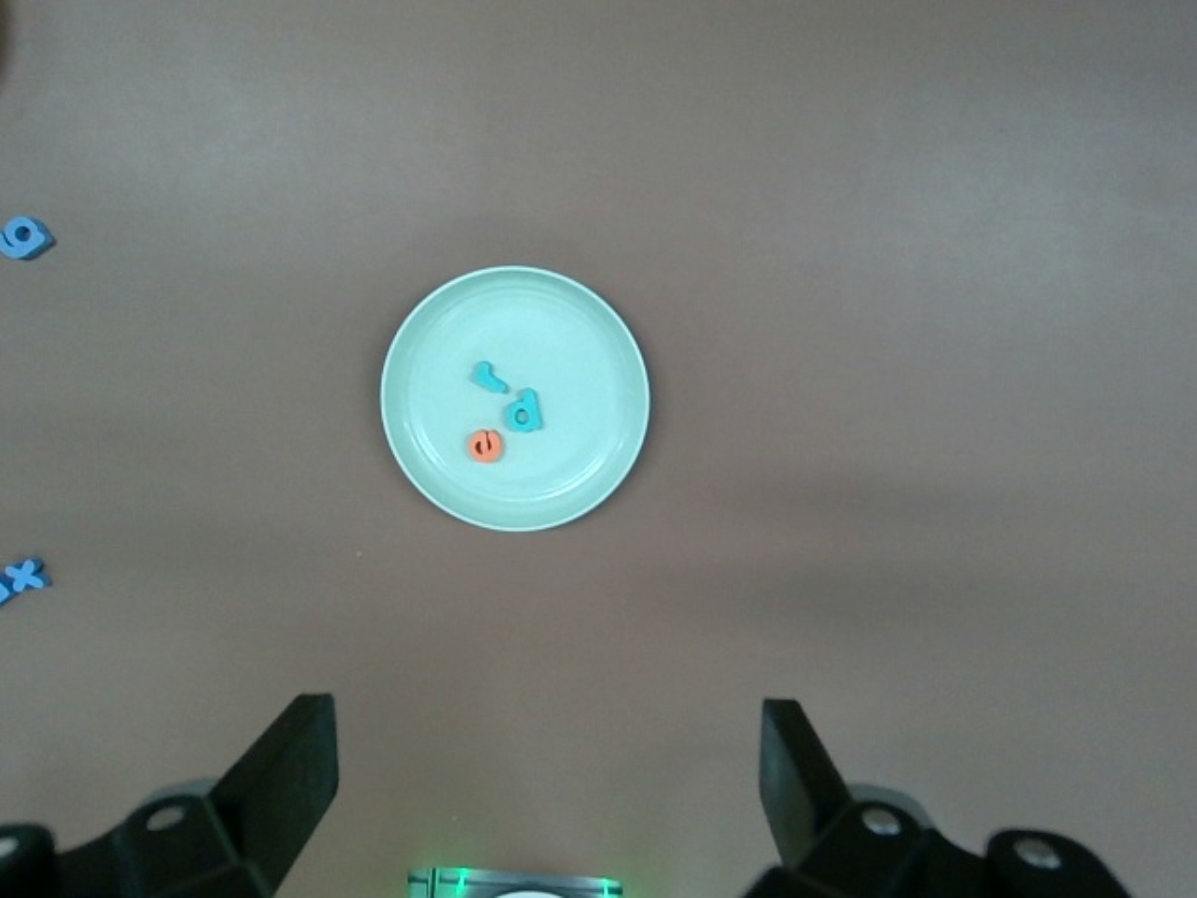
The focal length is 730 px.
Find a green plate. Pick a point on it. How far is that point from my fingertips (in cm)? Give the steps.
Where the fingertips would meet: at (555, 715), depth ≈ 16.4 cm
Green plate: at (586, 365), depth ≈ 55.2 cm
Forward = object depth - fingertip depth = 55.2 - 16.4 = 38.8 cm
Right of the fingertips ≈ -0.2 cm
Down from the fingertips ≈ -12.5 cm
Total distance = √(forward² + right² + down²) = √(38.8² + (-0.2)² + (-12.5)²) = 40.8 cm
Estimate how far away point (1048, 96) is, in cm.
52.4
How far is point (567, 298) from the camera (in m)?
0.53
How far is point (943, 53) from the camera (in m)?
0.52
